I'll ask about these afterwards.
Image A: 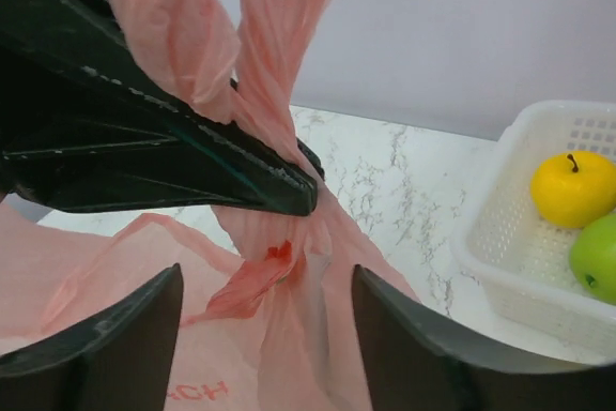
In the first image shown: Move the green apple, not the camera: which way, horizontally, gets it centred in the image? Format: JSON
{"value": "left"}
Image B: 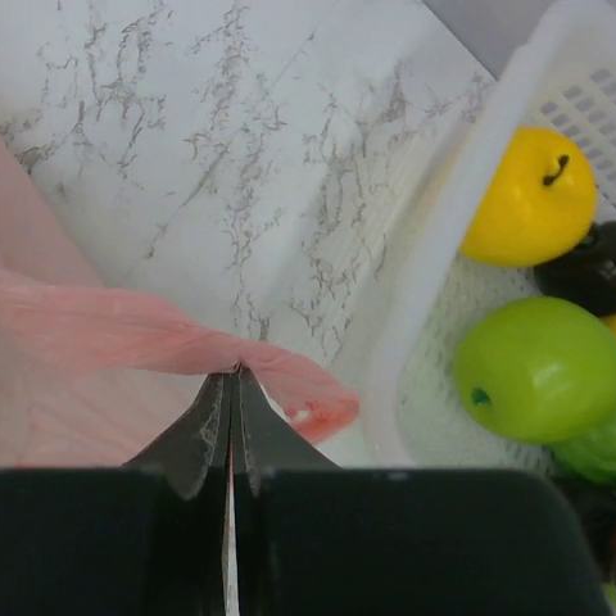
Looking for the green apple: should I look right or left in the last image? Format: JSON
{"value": "right"}
